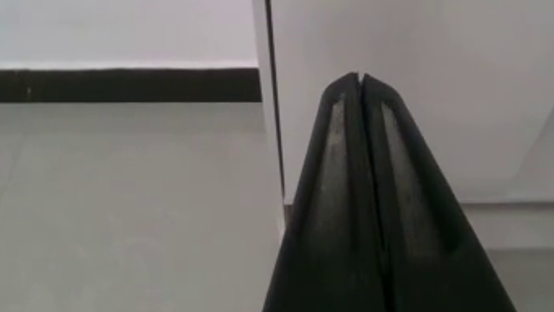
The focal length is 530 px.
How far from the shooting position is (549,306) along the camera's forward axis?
1.937ft

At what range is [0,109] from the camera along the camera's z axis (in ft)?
2.486

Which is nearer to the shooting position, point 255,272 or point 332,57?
point 332,57

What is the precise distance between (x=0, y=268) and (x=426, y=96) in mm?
526

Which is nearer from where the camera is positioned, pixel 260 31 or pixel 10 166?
pixel 260 31

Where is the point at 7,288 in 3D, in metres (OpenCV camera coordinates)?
(-0.301, 0.147, 0.629)

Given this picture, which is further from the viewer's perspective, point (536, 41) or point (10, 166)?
point (10, 166)

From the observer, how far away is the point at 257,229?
0.649 m

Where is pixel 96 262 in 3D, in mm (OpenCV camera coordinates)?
(-207, 121, 640)

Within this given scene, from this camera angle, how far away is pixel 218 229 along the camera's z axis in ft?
2.138

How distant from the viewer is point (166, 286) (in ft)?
2.035

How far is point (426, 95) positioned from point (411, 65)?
3.5cm

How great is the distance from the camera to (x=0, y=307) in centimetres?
61.9

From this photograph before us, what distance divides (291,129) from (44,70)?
1.406ft

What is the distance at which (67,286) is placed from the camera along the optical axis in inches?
24.63

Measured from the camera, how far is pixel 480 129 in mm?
417

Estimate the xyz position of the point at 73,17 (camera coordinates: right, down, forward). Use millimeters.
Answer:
(-239, -165, 635)

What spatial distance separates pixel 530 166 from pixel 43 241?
55.6 cm

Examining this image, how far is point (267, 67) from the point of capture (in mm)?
361

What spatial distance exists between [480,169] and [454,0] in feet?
0.669

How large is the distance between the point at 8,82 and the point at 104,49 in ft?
0.480
